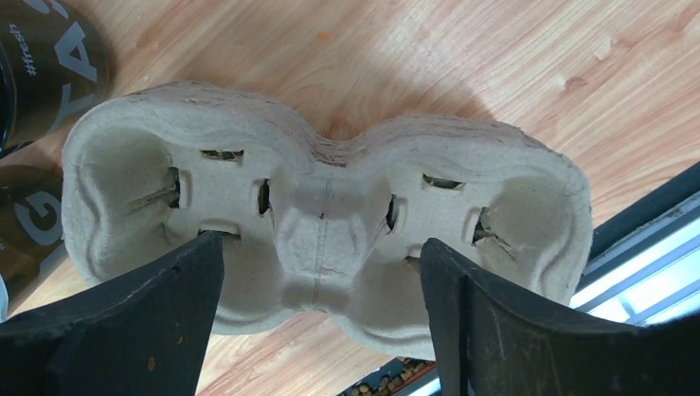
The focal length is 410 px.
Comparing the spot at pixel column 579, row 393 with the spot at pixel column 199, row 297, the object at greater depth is the spot at pixel column 199, row 297.
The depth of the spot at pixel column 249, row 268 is 20.5 centimetres.
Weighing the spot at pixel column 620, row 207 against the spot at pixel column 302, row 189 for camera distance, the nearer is the spot at pixel column 302, row 189.
